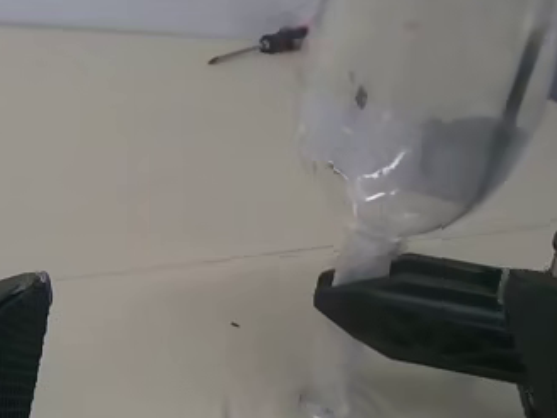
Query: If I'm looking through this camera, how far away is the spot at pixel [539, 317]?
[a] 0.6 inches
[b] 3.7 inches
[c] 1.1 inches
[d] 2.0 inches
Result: [b]
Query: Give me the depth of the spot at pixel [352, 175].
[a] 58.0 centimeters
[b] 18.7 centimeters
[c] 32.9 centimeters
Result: [b]
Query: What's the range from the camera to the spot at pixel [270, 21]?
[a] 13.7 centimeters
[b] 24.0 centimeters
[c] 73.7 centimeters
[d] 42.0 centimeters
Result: [c]
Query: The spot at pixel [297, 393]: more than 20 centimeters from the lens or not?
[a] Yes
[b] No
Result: [a]
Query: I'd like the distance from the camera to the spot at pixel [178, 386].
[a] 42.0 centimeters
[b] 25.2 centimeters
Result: [b]
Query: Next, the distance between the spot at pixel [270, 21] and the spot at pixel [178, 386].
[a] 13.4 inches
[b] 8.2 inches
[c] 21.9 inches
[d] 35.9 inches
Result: [c]
